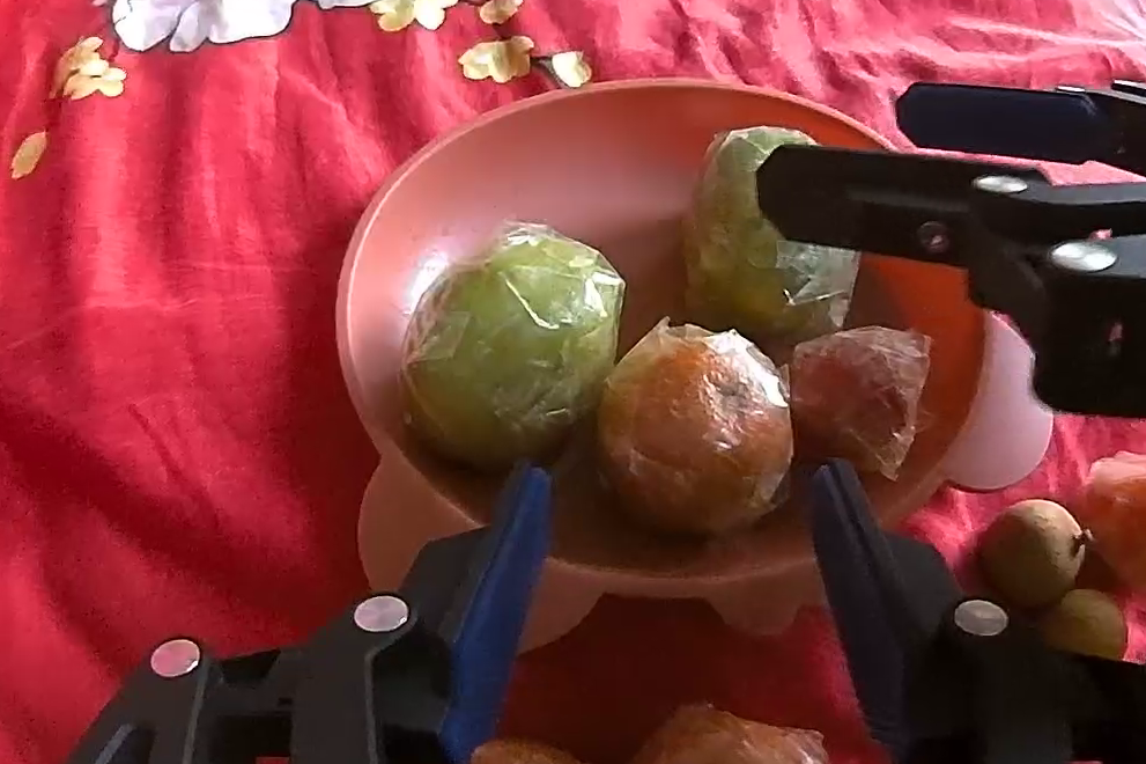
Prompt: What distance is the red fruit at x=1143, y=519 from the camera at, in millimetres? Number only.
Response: 143

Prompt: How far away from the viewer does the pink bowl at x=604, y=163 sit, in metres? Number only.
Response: 0.187

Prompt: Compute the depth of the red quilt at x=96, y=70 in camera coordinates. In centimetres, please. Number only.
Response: 16.5

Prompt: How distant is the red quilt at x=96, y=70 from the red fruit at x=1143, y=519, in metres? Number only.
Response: 0.333

